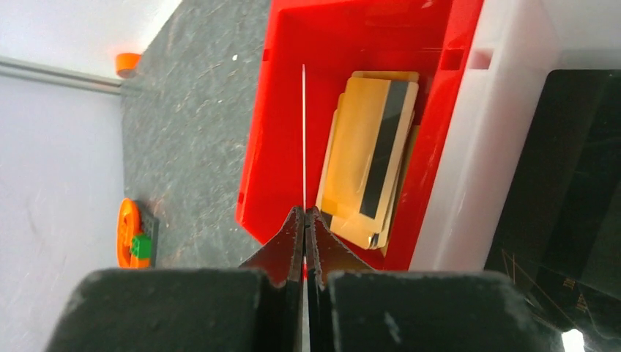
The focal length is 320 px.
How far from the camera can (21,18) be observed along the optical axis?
0.508 metres

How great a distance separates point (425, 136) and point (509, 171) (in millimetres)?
57

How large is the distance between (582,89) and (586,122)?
1.4 cm

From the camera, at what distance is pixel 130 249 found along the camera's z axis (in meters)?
0.565

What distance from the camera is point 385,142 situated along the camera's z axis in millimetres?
193

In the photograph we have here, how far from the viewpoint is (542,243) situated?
140 millimetres

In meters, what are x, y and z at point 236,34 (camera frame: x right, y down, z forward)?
(-0.082, -0.161, 0.357)

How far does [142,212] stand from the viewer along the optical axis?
0.565 m

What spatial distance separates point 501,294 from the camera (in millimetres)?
33

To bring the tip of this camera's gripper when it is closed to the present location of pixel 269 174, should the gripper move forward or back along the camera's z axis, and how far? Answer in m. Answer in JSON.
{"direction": "forward", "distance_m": 0.056}

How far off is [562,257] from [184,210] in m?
0.423

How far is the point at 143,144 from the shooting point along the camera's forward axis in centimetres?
57.6

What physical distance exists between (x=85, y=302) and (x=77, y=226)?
791 millimetres

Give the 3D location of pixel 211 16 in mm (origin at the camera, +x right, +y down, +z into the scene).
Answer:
(-124, -203, 399)

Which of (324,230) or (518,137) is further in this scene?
(518,137)

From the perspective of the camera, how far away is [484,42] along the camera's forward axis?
0.102 metres

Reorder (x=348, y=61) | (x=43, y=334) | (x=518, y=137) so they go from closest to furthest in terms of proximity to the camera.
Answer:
(x=518, y=137) → (x=348, y=61) → (x=43, y=334)

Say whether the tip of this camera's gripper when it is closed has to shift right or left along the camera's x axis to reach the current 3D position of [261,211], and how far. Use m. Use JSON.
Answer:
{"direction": "left", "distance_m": 0.030}

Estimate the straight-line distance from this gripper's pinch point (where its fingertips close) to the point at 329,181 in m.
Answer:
0.081

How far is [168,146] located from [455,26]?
47.4 cm

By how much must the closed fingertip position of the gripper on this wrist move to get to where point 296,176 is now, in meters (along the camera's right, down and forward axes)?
(-0.007, -0.017, 0.073)

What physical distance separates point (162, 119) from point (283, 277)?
51.0 cm

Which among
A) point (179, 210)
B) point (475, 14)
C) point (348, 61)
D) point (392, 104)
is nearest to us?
point (475, 14)

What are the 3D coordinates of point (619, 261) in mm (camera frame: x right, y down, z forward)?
(119, 32, 121)

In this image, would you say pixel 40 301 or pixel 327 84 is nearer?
pixel 327 84

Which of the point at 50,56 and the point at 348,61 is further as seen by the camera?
the point at 50,56

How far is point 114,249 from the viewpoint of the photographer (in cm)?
70.4
